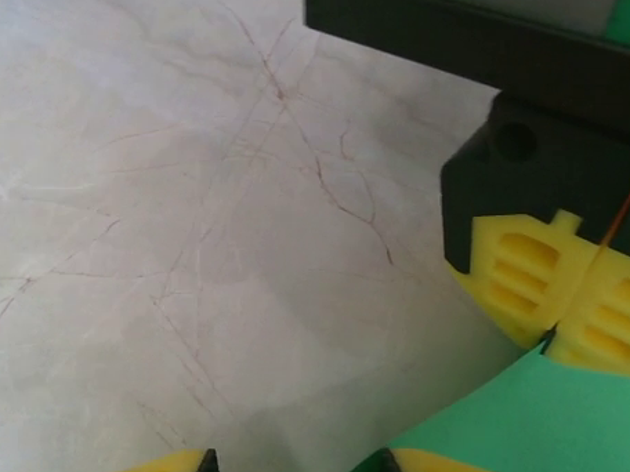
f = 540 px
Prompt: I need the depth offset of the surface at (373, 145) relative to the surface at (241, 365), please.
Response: roughly 2.3 cm

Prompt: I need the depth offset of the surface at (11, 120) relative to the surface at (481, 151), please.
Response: roughly 4.0 cm

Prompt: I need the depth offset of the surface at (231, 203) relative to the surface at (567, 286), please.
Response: roughly 4.0 cm

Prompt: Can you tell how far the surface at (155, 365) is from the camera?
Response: roughly 11.9 cm

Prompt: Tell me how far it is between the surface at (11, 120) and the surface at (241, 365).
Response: roughly 7.6 cm

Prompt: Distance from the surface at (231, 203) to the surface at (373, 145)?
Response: roughly 4.2 cm

